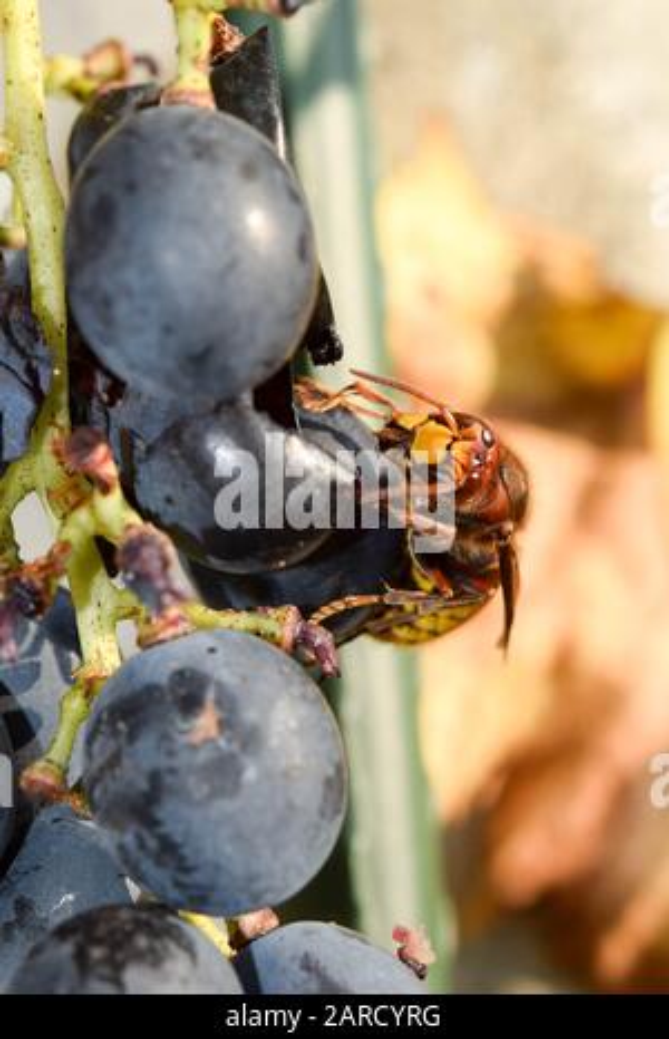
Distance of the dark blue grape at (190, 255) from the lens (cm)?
14.8 centimetres.

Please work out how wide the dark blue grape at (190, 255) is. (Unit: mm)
15 millimetres.

